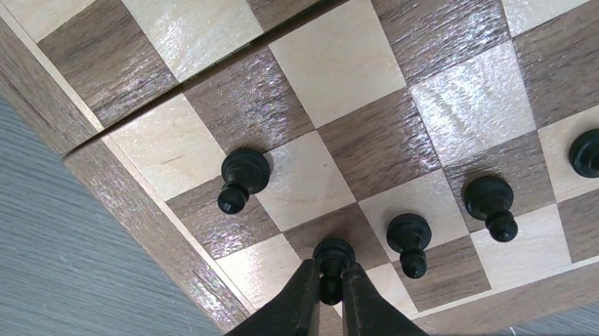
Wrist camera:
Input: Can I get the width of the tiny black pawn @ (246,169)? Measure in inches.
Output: 0.5 inches
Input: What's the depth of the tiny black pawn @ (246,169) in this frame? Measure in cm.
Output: 13.3 centimetres
